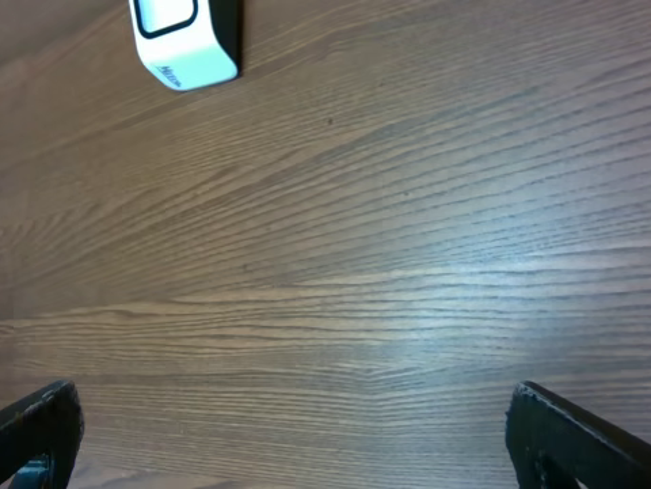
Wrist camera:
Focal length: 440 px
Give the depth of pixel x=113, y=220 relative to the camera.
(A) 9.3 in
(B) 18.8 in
(B) 18.8 in
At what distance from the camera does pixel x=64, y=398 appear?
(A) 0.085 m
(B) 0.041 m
(A) 0.085 m
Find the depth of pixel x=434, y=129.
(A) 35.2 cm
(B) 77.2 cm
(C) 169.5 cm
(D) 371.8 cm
(A) 35.2 cm
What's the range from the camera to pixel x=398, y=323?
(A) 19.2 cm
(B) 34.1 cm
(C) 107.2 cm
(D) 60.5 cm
(B) 34.1 cm
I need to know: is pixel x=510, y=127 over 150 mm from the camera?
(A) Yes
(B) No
(A) Yes
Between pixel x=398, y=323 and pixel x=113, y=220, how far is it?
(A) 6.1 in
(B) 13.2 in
(B) 13.2 in
